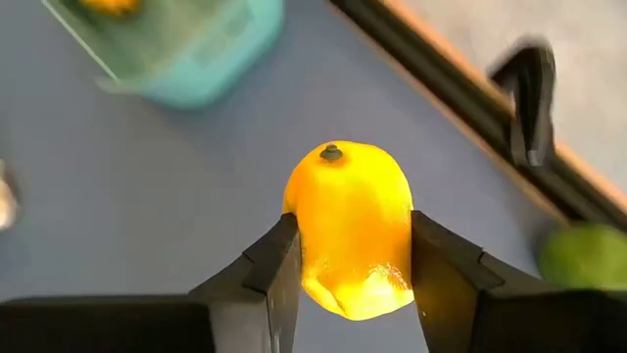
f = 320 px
Would you say the lemon at 350,227 or the teal basket at 186,49 is farther from the camera?
A. the lemon
B. the teal basket
Answer: B
What distance separates the surface at 609,201 from the camera?
A. 5.5 cm
B. 37.4 cm
C. 19.7 cm
D. 10.4 cm
Answer: C
Give me the direct distance from the lemon at 350,227 to the teal basket at 186,49.
A. 7.4 cm
B. 14.7 cm
C. 10.4 cm
Answer: B
Verify: the surface at 103,252 has smaller depth from the camera than the surface at 607,213.
A. No
B. Yes
Answer: A
Please compute the straight-line distance between the surface at 573,33 and the surface at 609,201.
A. 12.4 cm
B. 26.6 cm
Answer: A
Using depth, how far is the surface at 227,318 from the surface at 106,94?
A. 28.8 cm
B. 52.7 cm
C. 96.4 cm
D. 15.7 cm
Answer: A
How far is the surface at 412,131 away from the surface at 103,252?
A. 13.7 cm
B. 25.7 cm
Answer: B
